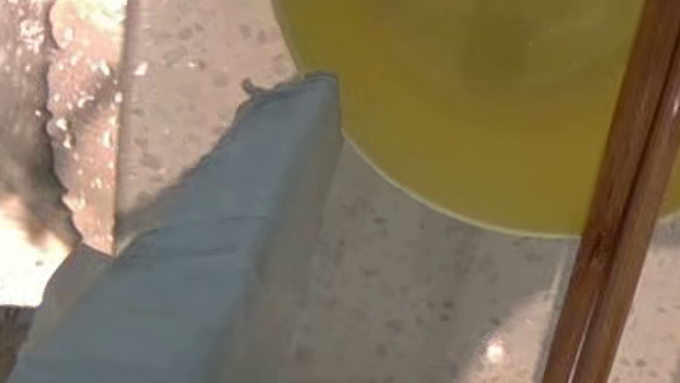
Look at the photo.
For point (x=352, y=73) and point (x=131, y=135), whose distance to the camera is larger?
point (x=131, y=135)
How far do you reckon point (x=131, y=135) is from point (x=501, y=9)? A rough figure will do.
9cm
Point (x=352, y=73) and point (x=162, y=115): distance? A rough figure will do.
5cm
